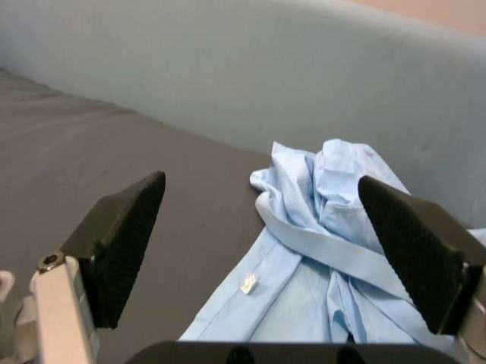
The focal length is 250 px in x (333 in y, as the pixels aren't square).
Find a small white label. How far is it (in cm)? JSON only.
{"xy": [247, 286], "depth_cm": 36.4}
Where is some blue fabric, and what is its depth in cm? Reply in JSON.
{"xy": [328, 286], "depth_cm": 39.7}
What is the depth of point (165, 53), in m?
0.743
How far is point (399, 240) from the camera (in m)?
0.100
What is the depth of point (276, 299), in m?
0.367
